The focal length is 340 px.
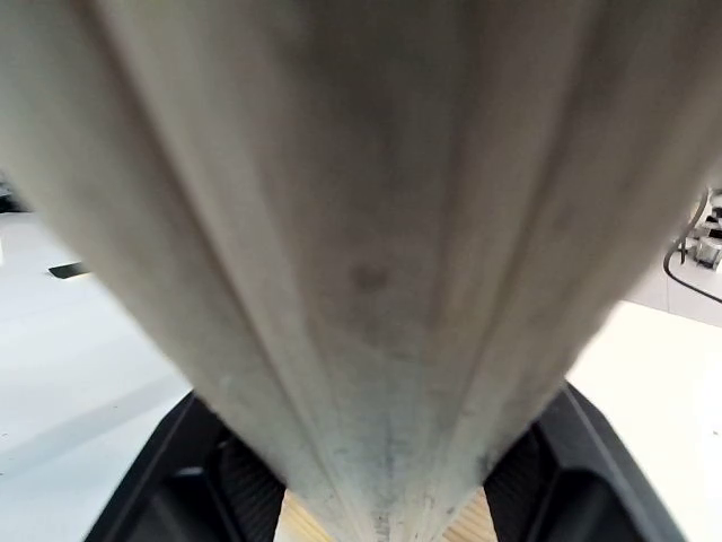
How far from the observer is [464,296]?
46mm

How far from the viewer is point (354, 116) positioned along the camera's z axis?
3.7 cm

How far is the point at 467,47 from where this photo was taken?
35 mm

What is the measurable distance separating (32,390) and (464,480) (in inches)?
16.37

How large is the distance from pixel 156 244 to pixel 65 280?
0.648 m

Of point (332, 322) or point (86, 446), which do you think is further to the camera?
point (86, 446)

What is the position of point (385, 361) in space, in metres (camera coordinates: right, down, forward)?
(0.002, 0.010, 0.050)

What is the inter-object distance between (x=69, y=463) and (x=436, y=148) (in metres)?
0.345

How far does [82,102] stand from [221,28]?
0.018 meters

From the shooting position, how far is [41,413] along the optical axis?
29.1 cm

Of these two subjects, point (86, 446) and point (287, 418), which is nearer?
point (287, 418)

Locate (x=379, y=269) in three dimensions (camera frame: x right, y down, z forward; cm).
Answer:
(0.1, -0.3, 4.3)

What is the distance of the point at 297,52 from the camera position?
3.6 cm

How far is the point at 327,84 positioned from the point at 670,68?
3.7 centimetres

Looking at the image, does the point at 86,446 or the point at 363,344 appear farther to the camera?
the point at 86,446

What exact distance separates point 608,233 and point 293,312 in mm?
42

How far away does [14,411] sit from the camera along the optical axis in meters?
0.289

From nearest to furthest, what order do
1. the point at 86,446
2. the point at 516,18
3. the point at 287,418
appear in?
the point at 516,18 < the point at 287,418 < the point at 86,446

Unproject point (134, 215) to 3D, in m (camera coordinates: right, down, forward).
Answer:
(-0.030, -0.010, 0.043)

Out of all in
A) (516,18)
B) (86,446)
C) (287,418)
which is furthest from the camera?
(86,446)

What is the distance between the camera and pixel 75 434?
0.903 ft

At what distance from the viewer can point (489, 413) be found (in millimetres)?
57

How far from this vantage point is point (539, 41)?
0.117ft
